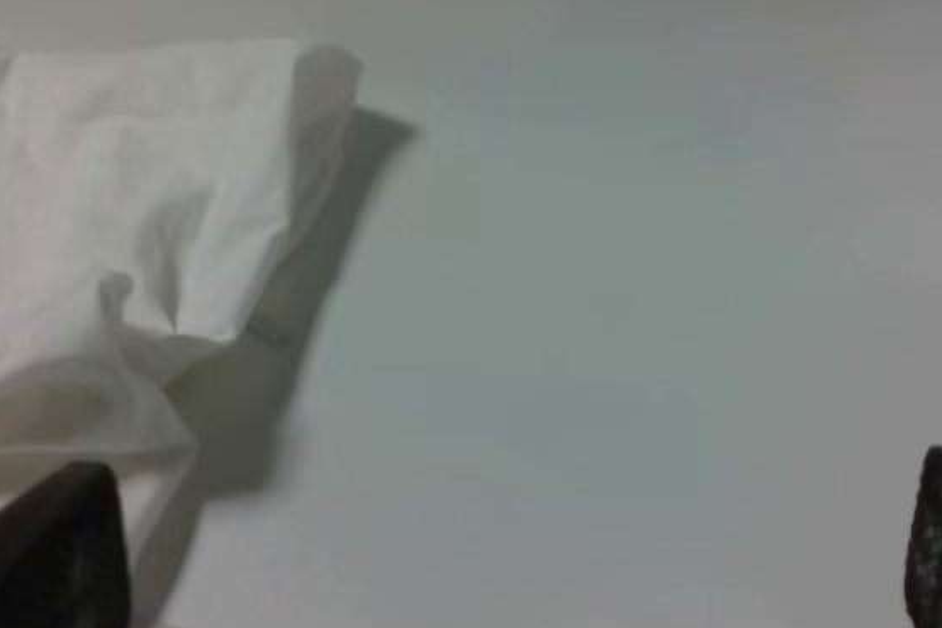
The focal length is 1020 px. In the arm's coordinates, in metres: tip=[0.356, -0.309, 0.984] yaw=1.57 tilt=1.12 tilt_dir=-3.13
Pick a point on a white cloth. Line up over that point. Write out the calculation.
White cloth: at (128, 194)
Going straight down, the gripper lands: below the picture
Error right in the picture ≈ -0.159 m
Error up in the picture ≈ 0.264 m
Picture right, in the arm's axes = (cos(yaw), sin(yaw)) = (cos(1.57), sin(1.57)) = (0.001, 1.000)
Picture up, in the arm's axes = (-sin(yaw), cos(yaw)) = (-1.000, 0.001)
Move = error right · picture right + error up · picture up = -0.159 · (0.001, 1.000) + 0.264 · (-1.000, 0.001) = (-0.264, -0.159) m
Target = tip + move = (0.356, -0.309) + (-0.264, -0.159) = (0.092, -0.468) m
Length of the move = √((-0.264)² + (-0.159)²) = 0.308 m
Lined up before the move (within 0.02 m)? 0.308 ≥ 0.02, so no
